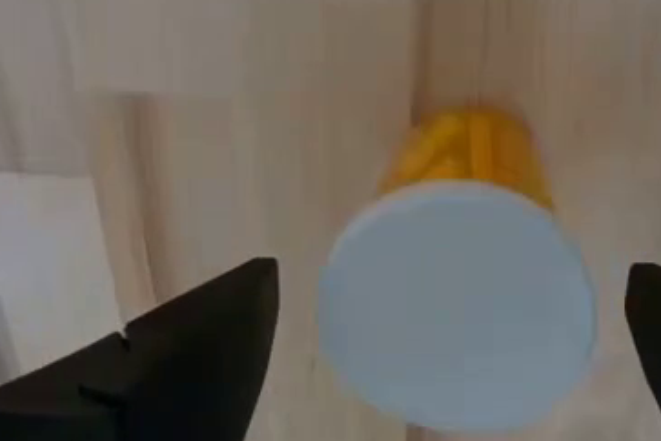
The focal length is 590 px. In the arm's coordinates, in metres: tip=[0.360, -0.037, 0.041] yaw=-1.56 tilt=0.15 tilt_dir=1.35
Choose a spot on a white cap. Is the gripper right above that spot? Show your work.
White cap: at (456, 314)
Where the gripper would land: (464, 295)
Error right in the picture ~ 0.001 m
Error up in the picture ~ 0.017 m, after correcting for the viewing angle (in raw pixels, the point is below the landing spot)
Picture right, in the arm's axes = (cos(yaw), sin(yaw)) = (cos(-1.56), sin(-1.56)) = (0.011, -1.000)
Picture up, in the arm's axes = (-sin(yaw), cos(yaw)) = (1.000, 0.011)
Move = error right * picture right + error up * picture up = 0.001 * (0.011, -1.000) + 0.017 * (1.000, 0.011) = (0.017, -0.001) m
Goal = tip + move = (0.360, -0.037) + (0.017, -0.001) = (0.377, -0.038) m
Length of the move = sqrt(0.017**2 + (-0.001)**2) = 0.017 m
Lined up (within 0.02 m)? 0.017 < 0.02, so yes
